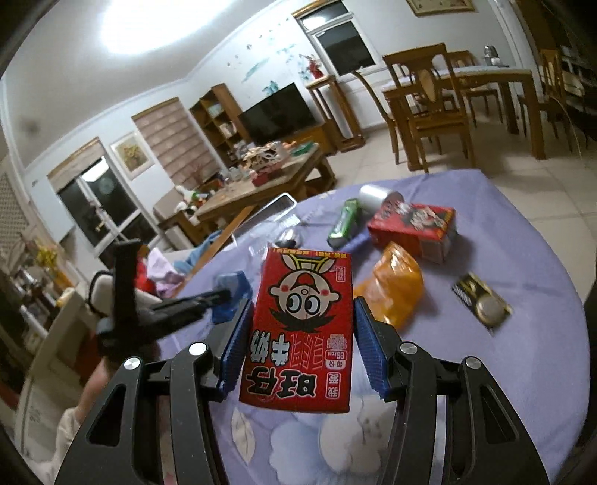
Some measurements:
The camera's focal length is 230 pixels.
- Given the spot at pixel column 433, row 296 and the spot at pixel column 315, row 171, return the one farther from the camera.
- The spot at pixel column 315, row 171
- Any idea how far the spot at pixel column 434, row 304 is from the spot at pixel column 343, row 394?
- 5.3 inches
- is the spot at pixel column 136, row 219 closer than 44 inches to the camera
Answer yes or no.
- No
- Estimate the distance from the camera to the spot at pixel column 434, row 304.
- 6.9 inches
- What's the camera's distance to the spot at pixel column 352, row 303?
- 4.3 inches
